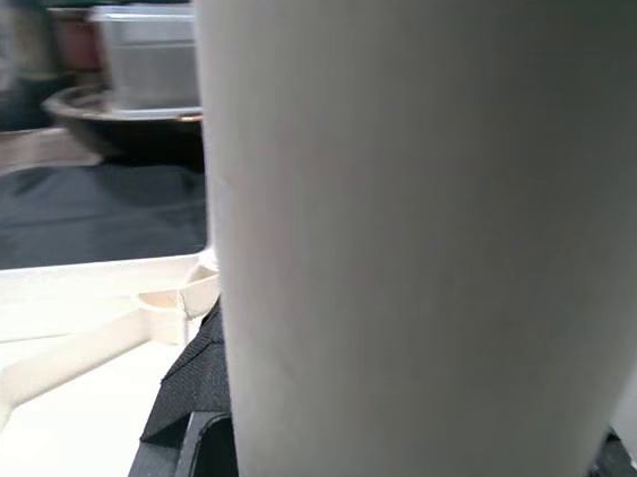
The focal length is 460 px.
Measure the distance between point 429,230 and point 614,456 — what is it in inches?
1.95

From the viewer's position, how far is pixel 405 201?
0.044m

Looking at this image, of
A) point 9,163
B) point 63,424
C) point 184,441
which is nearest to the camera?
point 184,441

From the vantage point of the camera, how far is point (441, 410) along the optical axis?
5.4cm

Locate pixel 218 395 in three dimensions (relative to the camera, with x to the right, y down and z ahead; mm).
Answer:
(-14, 22, 66)

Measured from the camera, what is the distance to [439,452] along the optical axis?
5.7 centimetres

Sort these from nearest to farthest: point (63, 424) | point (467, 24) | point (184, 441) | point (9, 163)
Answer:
point (467, 24)
point (184, 441)
point (63, 424)
point (9, 163)

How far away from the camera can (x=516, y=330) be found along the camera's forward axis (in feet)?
0.160

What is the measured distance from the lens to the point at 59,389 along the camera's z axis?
0.807 feet

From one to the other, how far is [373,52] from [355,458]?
4.8 cm

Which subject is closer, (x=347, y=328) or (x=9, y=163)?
(x=347, y=328)

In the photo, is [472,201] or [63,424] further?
[63,424]

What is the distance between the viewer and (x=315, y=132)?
0.143 ft

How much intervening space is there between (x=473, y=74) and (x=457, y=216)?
0.51 inches

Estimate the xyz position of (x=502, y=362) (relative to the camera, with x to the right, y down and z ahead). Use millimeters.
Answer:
(20, 13, 50)

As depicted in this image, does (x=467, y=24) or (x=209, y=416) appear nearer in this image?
(x=467, y=24)

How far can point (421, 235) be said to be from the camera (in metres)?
0.045

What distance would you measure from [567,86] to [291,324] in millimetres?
37

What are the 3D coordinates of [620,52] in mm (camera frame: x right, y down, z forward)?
(25, -16, 38)

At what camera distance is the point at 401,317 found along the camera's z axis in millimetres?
49

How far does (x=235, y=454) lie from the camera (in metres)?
0.066

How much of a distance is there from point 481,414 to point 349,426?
0.016 meters
